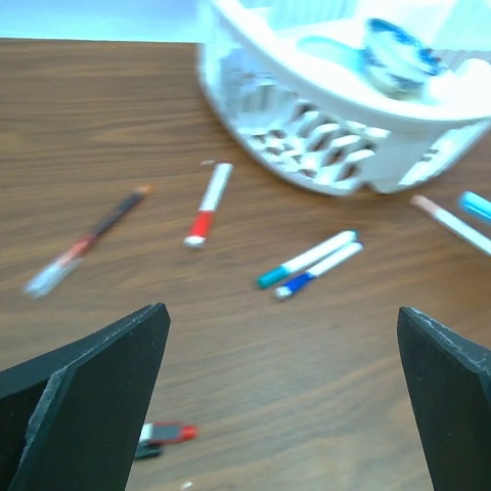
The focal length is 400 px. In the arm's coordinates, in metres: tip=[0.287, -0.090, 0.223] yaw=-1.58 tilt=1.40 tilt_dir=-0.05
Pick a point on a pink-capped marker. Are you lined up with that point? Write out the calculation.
Pink-capped marker: pixel (197, 232)
Spot straight below the gripper: (231, 411)
Gap right in the picture ≈ -0.047 m
Gap up in the picture ≈ 0.157 m
Picture right, in the arm's axes = (cos(yaw), sin(yaw)) = (cos(-1.58), sin(-1.58)) = (-0.009, -1.000)
Picture up, in the arm's axes = (-sin(yaw), cos(yaw)) = (1.000, -0.009)
Move = gap right × picture right + gap up × picture up = -0.047 × (-0.009, -1.000) + 0.157 × (1.000, -0.009) = (0.157, 0.046) m
New position = tip + move = (0.287, -0.090) + (0.157, 0.046) = (0.444, -0.044) m
Distance to move = √(0.157² + 0.046²) = 0.164 m
Lined up (within 0.02 m)? 0.164 ≥ 0.02, so no
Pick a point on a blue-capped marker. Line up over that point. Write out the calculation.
Blue-capped marker: pixel (283, 292)
Spot straight below the gripper: (231, 411)
Gap right in the picture ≈ 0.039 m
Gap up in the picture ≈ 0.105 m
Picture right, in the arm's axes = (cos(yaw), sin(yaw)) = (cos(-1.58), sin(-1.58)) = (-0.009, -1.000)
Picture up, in the arm's axes = (-sin(yaw), cos(yaw)) = (1.000, -0.009)
Move = gap right × picture right + gap up × picture up = 0.039 × (-0.009, -1.000) + 0.105 × (1.000, -0.009) = (0.105, -0.040) m
New position = tip + move = (0.287, -0.090) + (0.105, -0.040) = (0.392, -0.130) m
Distance to move = √(0.105² + (-0.040)²) = 0.112 m
Lined up before the move (within 0.02 m)? 0.112 ≥ 0.02, so no
